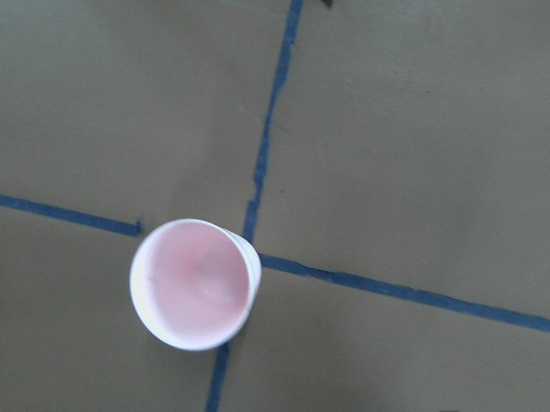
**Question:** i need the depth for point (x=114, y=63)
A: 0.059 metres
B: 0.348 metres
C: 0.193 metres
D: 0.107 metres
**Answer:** B: 0.348 metres

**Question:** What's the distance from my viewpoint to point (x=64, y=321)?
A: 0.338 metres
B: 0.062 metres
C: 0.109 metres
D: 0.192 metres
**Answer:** A: 0.338 metres

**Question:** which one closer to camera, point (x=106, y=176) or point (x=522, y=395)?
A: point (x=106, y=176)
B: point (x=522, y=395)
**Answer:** B: point (x=522, y=395)

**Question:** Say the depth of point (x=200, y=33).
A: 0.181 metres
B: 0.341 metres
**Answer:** B: 0.341 metres

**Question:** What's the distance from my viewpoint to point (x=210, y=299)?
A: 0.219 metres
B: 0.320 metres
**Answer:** B: 0.320 metres

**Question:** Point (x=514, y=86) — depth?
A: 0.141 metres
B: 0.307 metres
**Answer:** B: 0.307 metres

